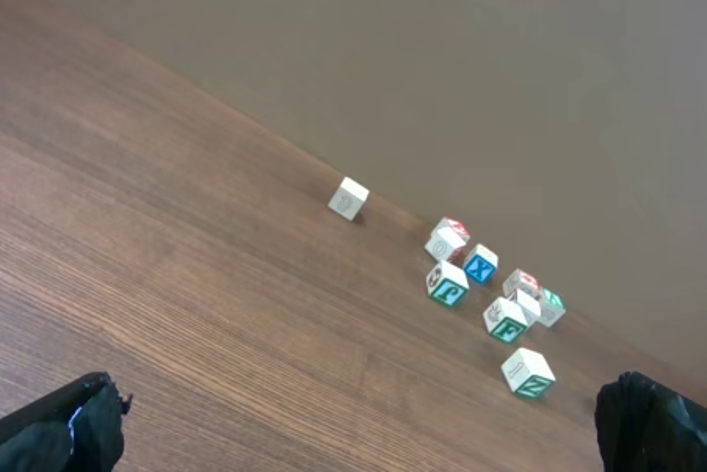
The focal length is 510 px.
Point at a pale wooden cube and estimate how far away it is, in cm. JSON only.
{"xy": [508, 325], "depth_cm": 51.6}
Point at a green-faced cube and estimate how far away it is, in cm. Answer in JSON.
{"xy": [529, 373], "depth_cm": 45.1}
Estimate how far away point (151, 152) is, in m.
0.446
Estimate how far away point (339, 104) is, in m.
0.607
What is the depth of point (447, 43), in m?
0.562
